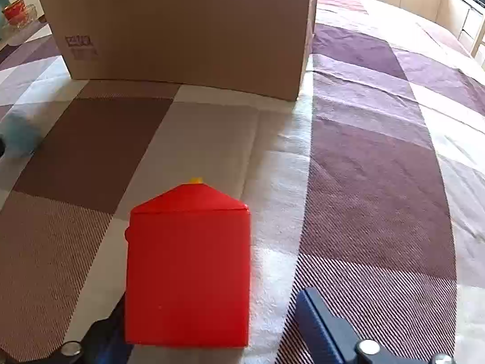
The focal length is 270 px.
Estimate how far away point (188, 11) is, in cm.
13.3
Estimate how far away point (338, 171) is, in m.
0.147
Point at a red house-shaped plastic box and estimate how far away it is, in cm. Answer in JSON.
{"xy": [188, 237], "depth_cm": 8.4}
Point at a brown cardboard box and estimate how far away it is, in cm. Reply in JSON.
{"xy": [196, 2], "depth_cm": 12.7}
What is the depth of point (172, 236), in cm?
8.5
